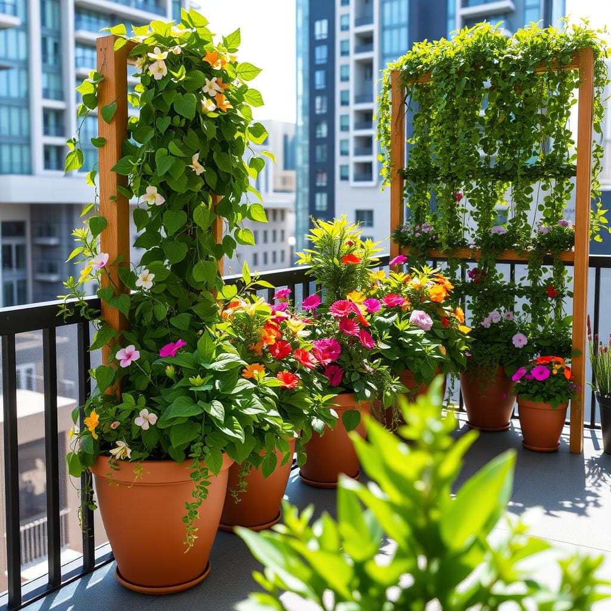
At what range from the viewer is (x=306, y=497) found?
2.71 m

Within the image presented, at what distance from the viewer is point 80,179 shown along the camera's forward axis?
110 feet

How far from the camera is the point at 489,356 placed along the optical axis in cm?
340

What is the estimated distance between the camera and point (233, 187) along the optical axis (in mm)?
2250

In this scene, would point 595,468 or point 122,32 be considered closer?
point 122,32

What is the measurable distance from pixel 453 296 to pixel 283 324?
54.8 inches

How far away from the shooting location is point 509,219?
3.51m

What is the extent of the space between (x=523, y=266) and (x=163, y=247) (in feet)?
6.70

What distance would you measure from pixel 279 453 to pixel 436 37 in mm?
37147

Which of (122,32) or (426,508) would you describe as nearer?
(426,508)

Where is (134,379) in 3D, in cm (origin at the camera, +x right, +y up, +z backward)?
(-49, -21, -209)

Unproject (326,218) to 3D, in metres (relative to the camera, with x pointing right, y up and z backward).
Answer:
(1.22, 5.05, -42.16)

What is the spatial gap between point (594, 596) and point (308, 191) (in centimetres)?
4003

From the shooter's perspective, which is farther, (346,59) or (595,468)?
(346,59)

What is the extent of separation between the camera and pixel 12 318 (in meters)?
1.89

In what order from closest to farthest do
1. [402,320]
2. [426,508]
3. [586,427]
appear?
[426,508] < [402,320] < [586,427]

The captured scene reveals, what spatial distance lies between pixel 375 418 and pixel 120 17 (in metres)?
35.8

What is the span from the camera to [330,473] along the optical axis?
278cm

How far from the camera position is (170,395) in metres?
1.94

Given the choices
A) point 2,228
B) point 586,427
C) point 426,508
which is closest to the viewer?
point 426,508

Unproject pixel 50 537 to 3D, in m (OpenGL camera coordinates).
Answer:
(-0.72, -0.65, -2.05)

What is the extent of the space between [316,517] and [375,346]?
68 centimetres

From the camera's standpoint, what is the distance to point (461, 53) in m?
3.32
